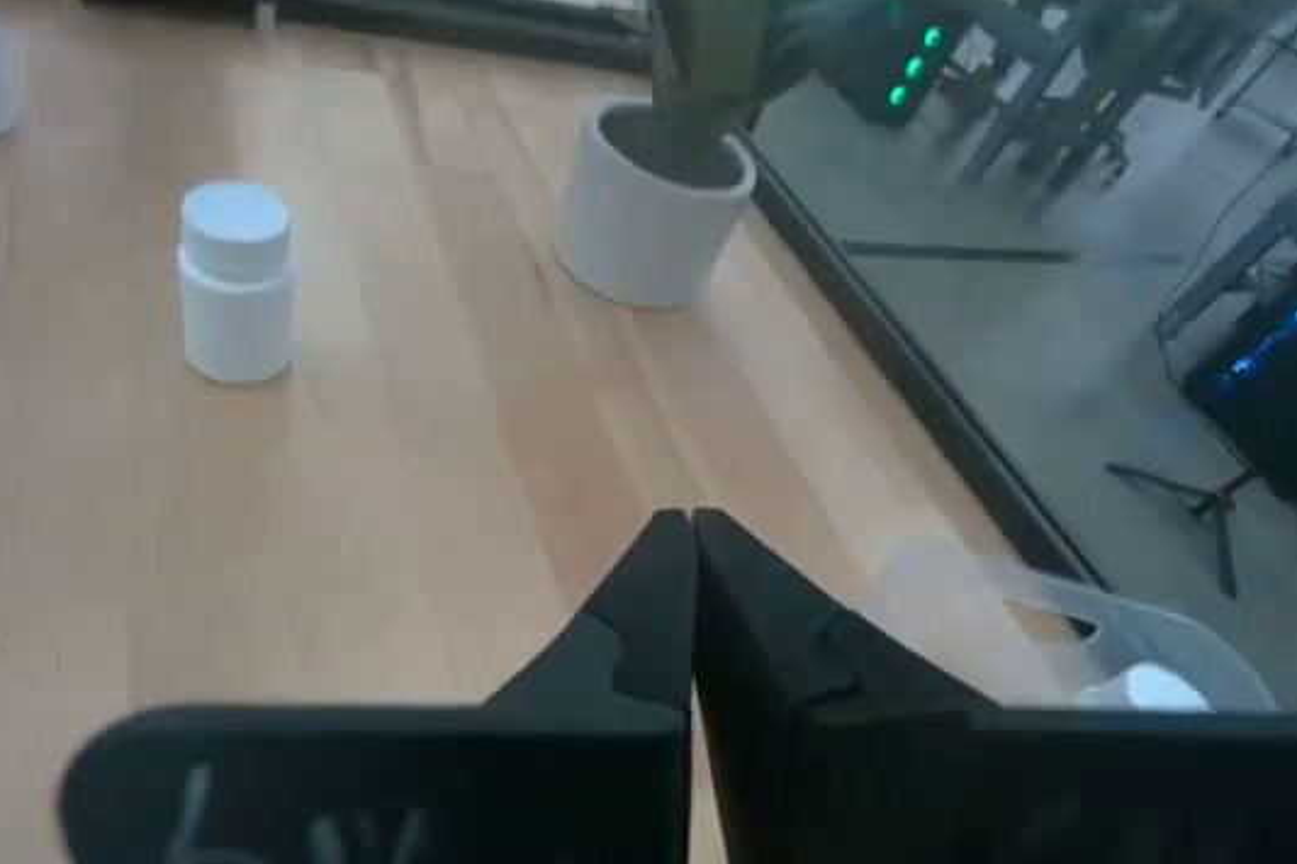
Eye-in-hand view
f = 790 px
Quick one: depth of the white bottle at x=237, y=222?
Close to 27.2 cm.

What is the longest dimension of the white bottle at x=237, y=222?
I'd guess 7.5 cm.

